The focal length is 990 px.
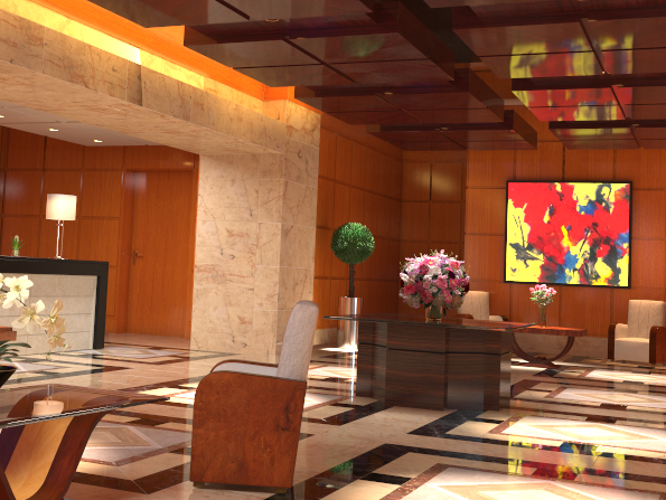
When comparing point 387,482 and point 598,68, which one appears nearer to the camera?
point 387,482

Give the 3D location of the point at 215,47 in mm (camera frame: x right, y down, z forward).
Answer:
(-1146, -1982, 9558)

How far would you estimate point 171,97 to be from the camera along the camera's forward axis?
1054 centimetres

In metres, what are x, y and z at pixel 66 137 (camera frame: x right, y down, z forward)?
(-3.88, -1.64, 14.12)

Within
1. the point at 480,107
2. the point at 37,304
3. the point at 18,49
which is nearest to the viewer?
the point at 37,304

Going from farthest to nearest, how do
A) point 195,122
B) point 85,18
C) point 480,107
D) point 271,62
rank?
point 480,107 → point 195,122 → point 271,62 → point 85,18

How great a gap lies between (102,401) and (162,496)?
2.20ft

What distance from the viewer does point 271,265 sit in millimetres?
13542

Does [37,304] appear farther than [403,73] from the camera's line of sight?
No

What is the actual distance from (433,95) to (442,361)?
163 inches

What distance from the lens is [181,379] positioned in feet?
32.4

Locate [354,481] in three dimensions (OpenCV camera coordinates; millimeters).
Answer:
(109, 1258, 5517)

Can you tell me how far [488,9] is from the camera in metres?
8.31

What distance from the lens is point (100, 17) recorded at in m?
9.77

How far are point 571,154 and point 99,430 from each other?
1201cm

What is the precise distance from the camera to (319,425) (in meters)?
7.44

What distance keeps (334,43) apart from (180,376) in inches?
147

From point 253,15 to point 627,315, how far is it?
33.8 ft

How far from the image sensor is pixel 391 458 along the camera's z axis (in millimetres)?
6301

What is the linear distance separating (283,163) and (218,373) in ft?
28.5

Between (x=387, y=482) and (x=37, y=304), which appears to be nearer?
(x=37, y=304)

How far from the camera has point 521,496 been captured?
5.43 meters

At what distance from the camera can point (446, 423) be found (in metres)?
7.98
